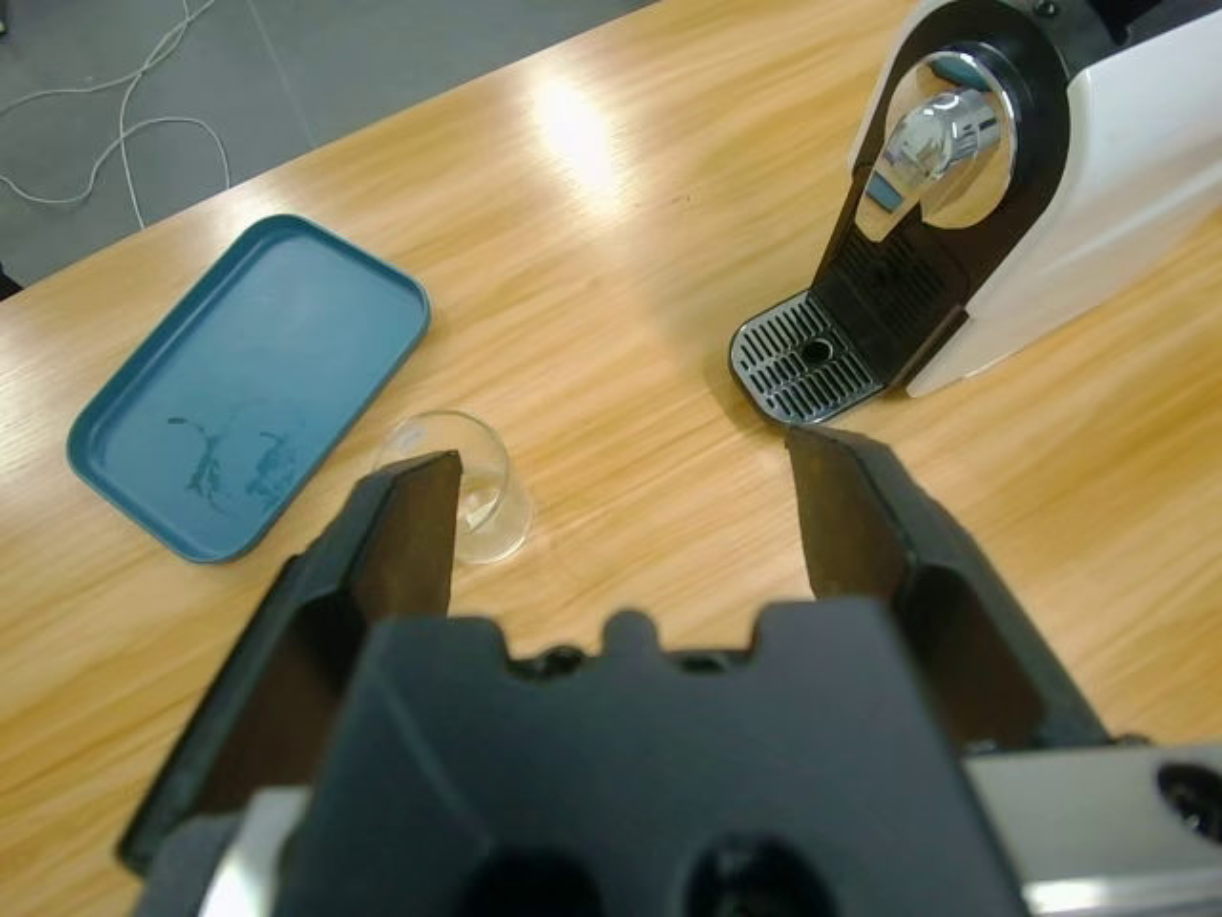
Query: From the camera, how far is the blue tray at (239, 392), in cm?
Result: The estimated depth of the blue tray at (239, 392) from the camera is 39.7 centimeters.
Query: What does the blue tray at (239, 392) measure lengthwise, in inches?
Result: The physical length of the blue tray at (239, 392) comes to roughly 9.5 inches.
